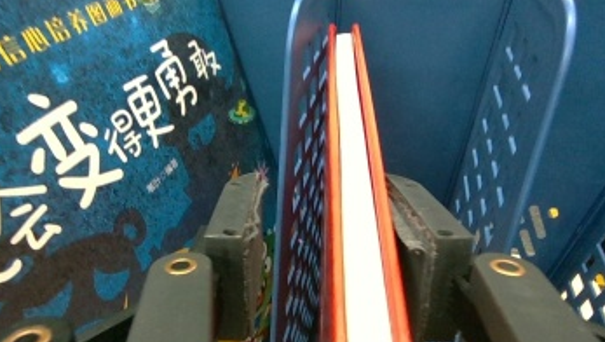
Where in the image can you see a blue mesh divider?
(302, 187)

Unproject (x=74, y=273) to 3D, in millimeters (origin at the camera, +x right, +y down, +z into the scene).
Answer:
(-79, 35, 126)

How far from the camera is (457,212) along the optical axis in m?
0.223

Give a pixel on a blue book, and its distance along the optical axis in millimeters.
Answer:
[49,145], 119 millimeters

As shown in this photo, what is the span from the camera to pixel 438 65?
0.664 feet

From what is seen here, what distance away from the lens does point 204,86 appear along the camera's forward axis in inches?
7.70

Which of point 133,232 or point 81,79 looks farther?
point 133,232

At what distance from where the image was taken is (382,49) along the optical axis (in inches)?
8.04

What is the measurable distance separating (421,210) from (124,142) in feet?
0.385

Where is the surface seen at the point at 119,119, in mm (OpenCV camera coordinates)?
(-72, -20, 145)

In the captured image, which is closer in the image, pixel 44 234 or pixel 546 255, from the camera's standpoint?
pixel 44 234

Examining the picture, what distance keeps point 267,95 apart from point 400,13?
9.0 cm

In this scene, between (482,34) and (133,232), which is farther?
(482,34)

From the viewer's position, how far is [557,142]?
0.699 ft

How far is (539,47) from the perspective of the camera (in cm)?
13.3

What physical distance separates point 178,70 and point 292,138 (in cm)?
7.3

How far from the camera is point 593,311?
0.718 ft

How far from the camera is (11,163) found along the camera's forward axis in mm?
108

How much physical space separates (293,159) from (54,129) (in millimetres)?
85
